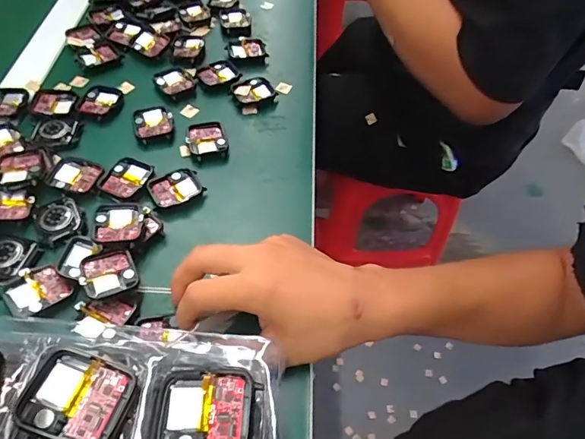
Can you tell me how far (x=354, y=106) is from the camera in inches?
27.83

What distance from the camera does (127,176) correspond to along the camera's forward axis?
38.8 centimetres

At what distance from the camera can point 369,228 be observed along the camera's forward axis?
125.7 centimetres

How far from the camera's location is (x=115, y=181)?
15.14 inches

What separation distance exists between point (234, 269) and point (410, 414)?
0.830 meters

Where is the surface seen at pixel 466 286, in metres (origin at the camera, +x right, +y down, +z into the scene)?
(0.139, 0.054, 0.348)

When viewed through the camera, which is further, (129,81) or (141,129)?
(129,81)

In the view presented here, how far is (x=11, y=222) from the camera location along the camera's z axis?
0.351m

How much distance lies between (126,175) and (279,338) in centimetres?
21.3

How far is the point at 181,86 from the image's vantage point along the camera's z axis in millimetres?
465

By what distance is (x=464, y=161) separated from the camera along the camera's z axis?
2.253 ft

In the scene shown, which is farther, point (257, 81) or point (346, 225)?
point (346, 225)

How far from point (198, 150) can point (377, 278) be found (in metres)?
0.209

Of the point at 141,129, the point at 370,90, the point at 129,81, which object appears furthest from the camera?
the point at 370,90

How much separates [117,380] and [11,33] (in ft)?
2.316

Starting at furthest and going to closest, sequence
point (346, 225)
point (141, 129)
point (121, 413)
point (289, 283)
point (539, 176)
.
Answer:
point (539, 176) → point (346, 225) → point (141, 129) → point (289, 283) → point (121, 413)

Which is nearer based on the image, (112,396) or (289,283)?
(112,396)

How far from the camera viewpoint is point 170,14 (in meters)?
0.531

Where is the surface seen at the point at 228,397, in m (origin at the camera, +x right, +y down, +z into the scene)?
(-0.028, 0.079, 0.192)

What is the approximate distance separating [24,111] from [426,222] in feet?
3.526

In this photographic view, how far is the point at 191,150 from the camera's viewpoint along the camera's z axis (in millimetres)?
417

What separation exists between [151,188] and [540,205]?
1.435 m

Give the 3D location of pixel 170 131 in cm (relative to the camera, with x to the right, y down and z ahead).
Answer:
(-11.9, -8.7, 42.6)
